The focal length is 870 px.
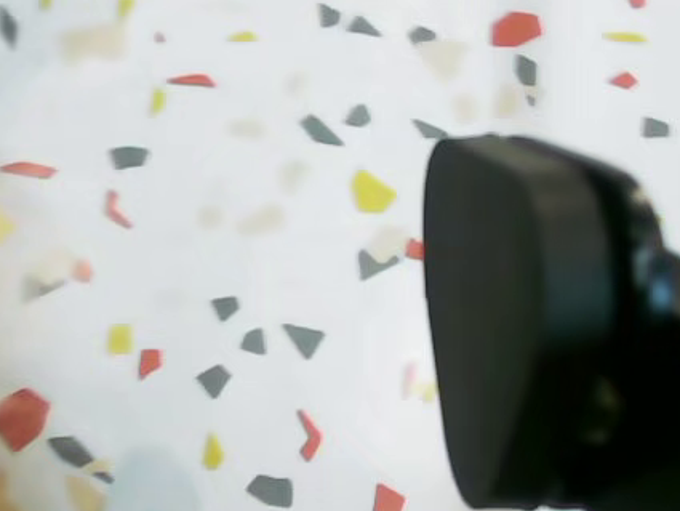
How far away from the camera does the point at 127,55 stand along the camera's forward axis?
0.239 m

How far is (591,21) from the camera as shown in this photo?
0.869ft

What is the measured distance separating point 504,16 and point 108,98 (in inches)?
4.62

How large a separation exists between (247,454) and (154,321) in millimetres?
40

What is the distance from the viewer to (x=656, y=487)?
8.4 centimetres

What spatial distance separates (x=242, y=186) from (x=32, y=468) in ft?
0.293

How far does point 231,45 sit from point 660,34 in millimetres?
124

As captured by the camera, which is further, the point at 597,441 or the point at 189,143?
the point at 189,143

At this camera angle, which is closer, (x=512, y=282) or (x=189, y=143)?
(x=512, y=282)

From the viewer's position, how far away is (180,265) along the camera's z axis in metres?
0.221

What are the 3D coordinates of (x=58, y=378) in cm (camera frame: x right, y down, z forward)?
(-6.9, 3.0, 20.5)

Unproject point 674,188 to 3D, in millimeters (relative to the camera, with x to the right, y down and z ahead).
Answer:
(88, -18, 250)

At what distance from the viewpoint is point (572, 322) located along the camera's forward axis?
0.080 metres

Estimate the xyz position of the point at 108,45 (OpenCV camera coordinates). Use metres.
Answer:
(-0.067, -0.060, 0.239)

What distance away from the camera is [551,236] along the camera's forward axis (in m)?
0.080

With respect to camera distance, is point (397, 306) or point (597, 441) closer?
point (597, 441)

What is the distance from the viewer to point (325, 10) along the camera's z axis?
25.4cm

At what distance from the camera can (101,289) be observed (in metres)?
0.215

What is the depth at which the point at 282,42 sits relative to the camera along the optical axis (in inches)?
9.77

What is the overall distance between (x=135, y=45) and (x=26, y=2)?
0.035 m

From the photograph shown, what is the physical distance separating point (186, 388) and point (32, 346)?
40mm
